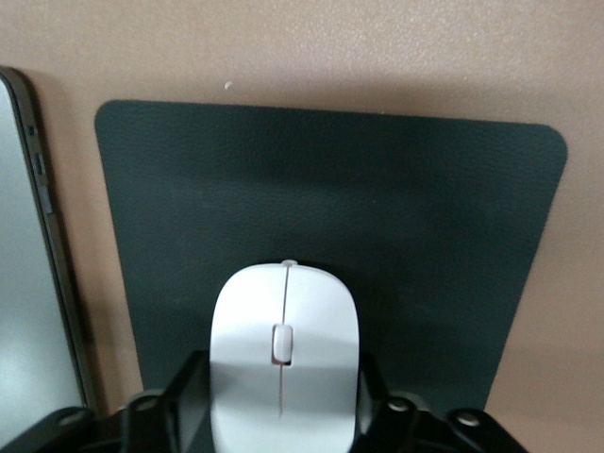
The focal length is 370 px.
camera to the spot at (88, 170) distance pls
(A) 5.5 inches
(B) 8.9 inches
(A) 5.5 inches
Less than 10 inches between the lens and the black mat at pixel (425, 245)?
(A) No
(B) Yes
(B) Yes
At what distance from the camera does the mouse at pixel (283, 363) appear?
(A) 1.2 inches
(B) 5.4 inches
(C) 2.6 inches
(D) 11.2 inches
(B) 5.4 inches
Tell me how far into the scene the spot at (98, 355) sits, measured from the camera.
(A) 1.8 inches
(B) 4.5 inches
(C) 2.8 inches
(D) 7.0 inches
(D) 7.0 inches
